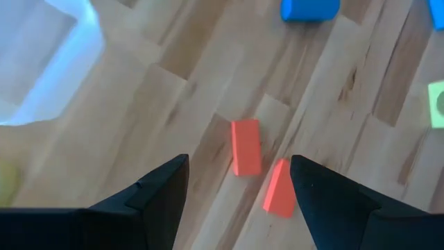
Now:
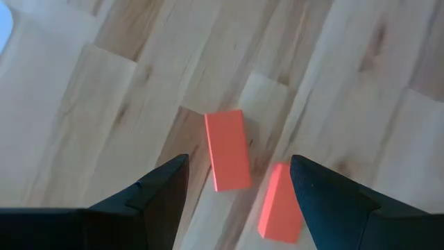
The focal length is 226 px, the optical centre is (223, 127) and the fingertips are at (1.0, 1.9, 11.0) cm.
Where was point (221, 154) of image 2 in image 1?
[242, 149]
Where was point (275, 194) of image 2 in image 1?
[277, 181]
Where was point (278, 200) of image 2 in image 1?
[279, 185]
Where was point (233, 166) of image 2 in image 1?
[250, 157]
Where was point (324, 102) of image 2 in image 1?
[314, 119]
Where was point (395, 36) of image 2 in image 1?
[362, 78]
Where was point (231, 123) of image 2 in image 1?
[250, 128]
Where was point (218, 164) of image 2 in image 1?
[239, 157]
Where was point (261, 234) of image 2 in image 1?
[266, 209]
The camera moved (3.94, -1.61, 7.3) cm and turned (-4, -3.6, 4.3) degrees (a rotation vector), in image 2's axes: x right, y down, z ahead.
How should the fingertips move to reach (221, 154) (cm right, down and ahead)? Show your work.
Match in image 1: (242, 149)
Lens distortion: small
With the camera's turn undone = (242, 149) rotated by (4, 3.6, -4.3) degrees = (257, 131)
Parallax in x = 257 − 221 = 36 px
Pixels from centre = 257 − 223 = 34 px
Depth = (focal length × move right − pixels from centre × move ahead) ÷ parallax = (226 × 3.94 − 34 × 7.3) ÷ 36 = (890.44 − 248.2) ÷ 36 = 642.24 ÷ 36 = 17.8 cm
Right of the camera = (x − centre x) × depth ÷ focal length = (221 − 223) × 17.8 ÷ 226 = -0.2 cm
Down from the camera = (y − centre y) × depth ÷ focal length = (154 − 127) × 17.8 ÷ 226 = 2.1 cm
Offset = (right, down, depth) − fingertips = (-0.2, 2.1, 17.8) − (1.0, 1.9, 11.0) = (-1.2, 0.2, 6.8) cm
If I closed now, would that point be between the fingertips? no
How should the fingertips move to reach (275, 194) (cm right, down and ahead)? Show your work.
Match in image 1: (277, 181)
Lens distortion: small
With the camera's turn undone = (277, 181) rotated by (4, 3.6, -4.3) degrees = (295, 161)
Parallax in y = 161 − 194 = -33 px
Pixels from centre = 161 − 127 = 34 px
Depth = (focal length × move down − pixels from centre × move ahead) ÷ parallax = (226 × (-1.61) − 34 × 7.3) ÷ (-33) = (-363.86 − 248.2) ÷ (-33) = -612.06 ÷ (-33) = 18.5 cm
Right of the camera = (x − centre x) × depth ÷ focal length = (275 − 223) × 18.5 ÷ 226 = 4.3 cm
Down from the camera = (y − centre y) × depth ÷ focal length = (194 − 127) × 18.5 ÷ 226 = 5.5 cm
Offset = (right, down, depth) − fingertips = (4.3, 5.5, 18.5) − (1.0, 1.9, 11.0) = (3.3, 3.6, 7.5) cm
If I closed now, would that point be between the fingertips? no
